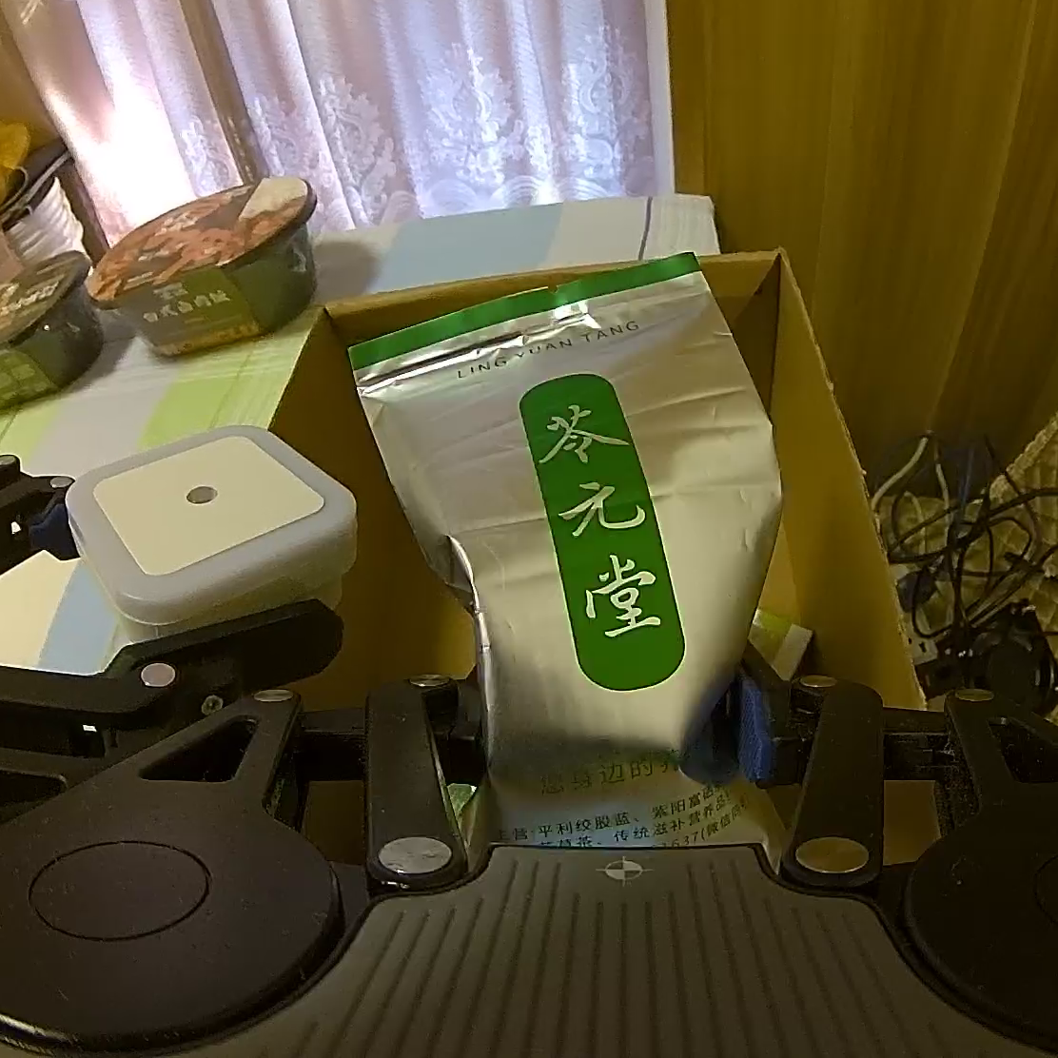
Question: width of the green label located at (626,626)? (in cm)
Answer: 1.6cm

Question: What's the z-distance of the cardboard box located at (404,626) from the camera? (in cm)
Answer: 33.1cm

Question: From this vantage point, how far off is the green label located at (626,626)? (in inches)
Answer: 4.3in

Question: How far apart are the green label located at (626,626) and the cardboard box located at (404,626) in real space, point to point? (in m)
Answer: 0.251m

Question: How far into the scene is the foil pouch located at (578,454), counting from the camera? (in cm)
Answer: 11.7cm

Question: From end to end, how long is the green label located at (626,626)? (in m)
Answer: 0.055m

